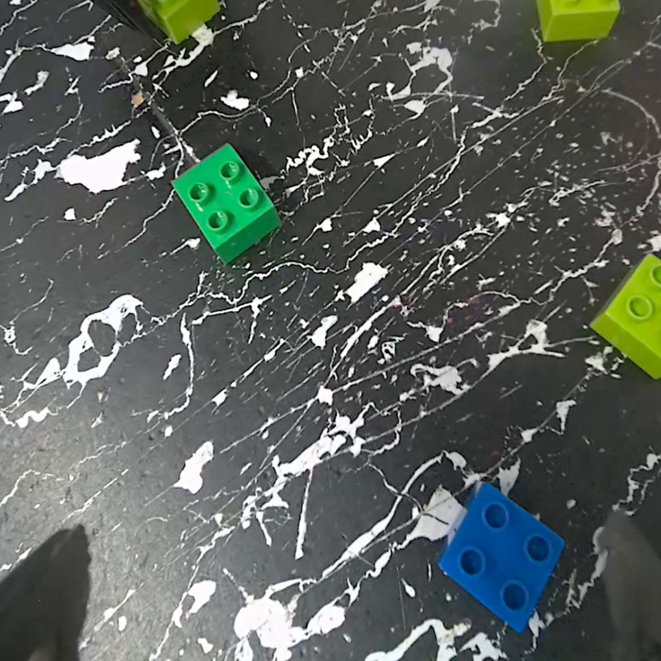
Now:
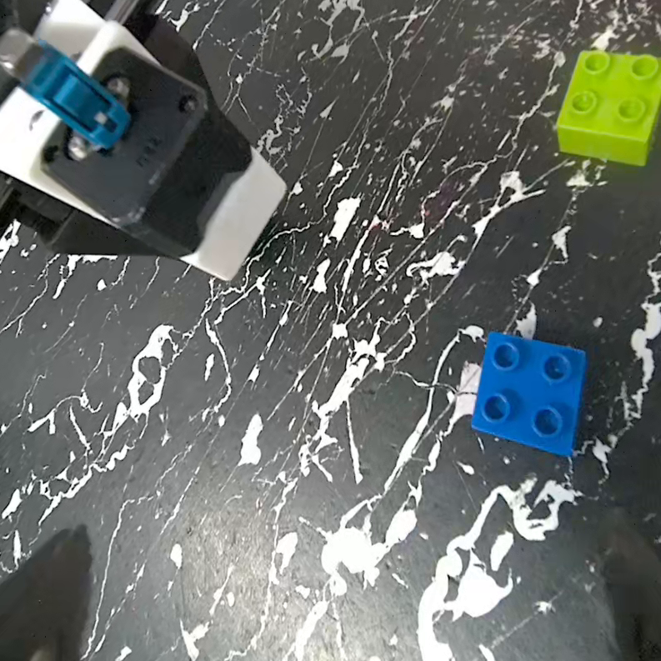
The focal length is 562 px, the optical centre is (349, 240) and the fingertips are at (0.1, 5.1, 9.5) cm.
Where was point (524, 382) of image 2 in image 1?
[504, 549]
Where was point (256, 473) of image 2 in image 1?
[190, 502]
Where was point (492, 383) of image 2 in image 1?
[474, 535]
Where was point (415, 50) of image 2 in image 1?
[488, 149]
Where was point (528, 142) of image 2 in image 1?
[564, 301]
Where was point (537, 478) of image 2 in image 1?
[471, 625]
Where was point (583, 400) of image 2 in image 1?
[546, 584]
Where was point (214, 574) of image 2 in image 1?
[111, 590]
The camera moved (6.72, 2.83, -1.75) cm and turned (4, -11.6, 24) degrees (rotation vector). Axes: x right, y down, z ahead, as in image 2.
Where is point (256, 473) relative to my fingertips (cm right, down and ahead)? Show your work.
Same point in image 1: (190, 502)
Lens distortion: small
Corrected for the turn = (190, 502) rotated by (-4, 11.6, -24) degrees = (430, 566)
Disparity in x = 430 - 256 = 174 px
Pixels from centre = 430 - 349 = 81 px
Depth = (focal length * move right - pixels from centre * move ahead) / disparity = (562 * 6.72 - 81 * (-1.75)) / 174 = (3776.64 - (-141.75)) / 174 = 3918.39 / 174 = 22.5 cm
Right of the camera ~ -3.7 cm
Down from the camera ~ 8.7 cm
Offset = (right, down, depth) - fingertips = (-3.7, 8.7, 22.5) - (0.1, 5.1, 9.5) = (-3.8, 3.6, 13.0) cm
Between the fingers? no
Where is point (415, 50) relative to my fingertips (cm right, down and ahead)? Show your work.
Same point in image 1: (488, 149)
Lens distortion: small
Corrected for the turn = (488, 149) rotated by (-4, 11.6, -24) degrees = (566, 108)
Disparity in x = 566 - 415 = 151 px
Pixels from centre = 566 - 349 = 217 px
Depth = (focal length * move right - pixels from centre * move ahead) / disparity = (562 * 6.72 - 217 * (-1.75)) / 151 = (3776.64 - (-379.75)) / 151 = 4156.39 / 151 = 27.5 cm
Right of the camera ~ 3.2 cm
Down from the camera ~ -8.7 cm
Offset = (right, down, depth) - fingertips = (3.2, -8.7, 27.5) - (0.1, 5.1, 9.5) = (3.1, -13.8, 18.0) cm
Between the fingers? no
